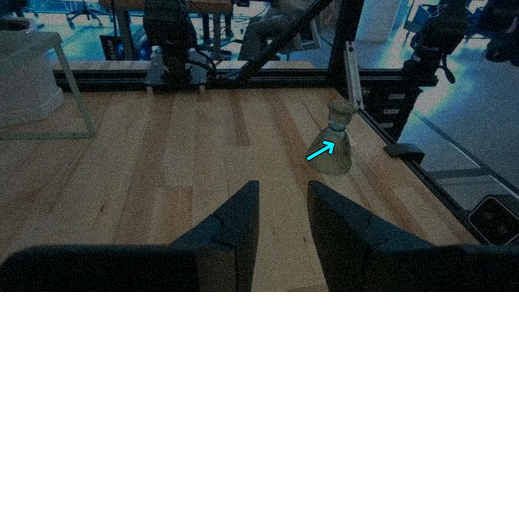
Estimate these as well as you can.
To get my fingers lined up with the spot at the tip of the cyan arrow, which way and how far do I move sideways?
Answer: To line the gripper up with the spot at the tip of the cyan arrow, it needs to move 8.9 centimetres right.
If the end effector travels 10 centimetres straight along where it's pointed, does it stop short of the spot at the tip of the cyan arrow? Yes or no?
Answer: Yes.
